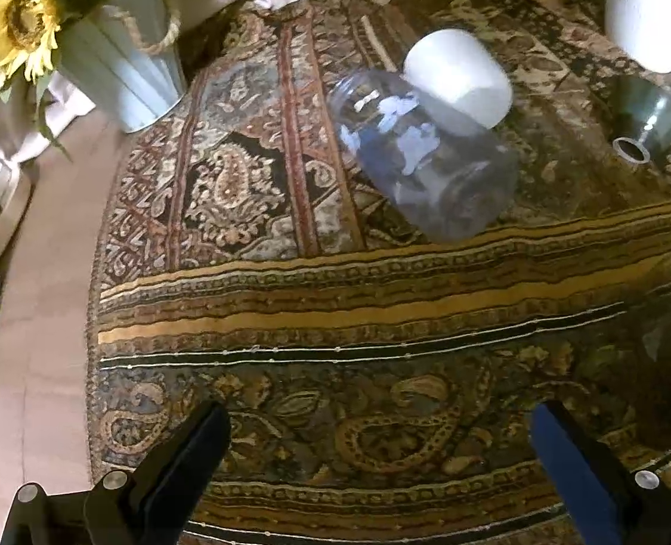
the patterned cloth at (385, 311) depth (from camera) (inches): 8.0
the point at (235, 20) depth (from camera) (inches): 15.9
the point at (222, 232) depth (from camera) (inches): 9.9
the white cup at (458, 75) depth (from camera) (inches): 8.3
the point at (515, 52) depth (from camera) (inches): 12.0
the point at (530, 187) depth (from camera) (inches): 8.8
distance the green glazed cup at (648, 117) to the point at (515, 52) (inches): 6.8
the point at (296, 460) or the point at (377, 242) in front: point at (296, 460)
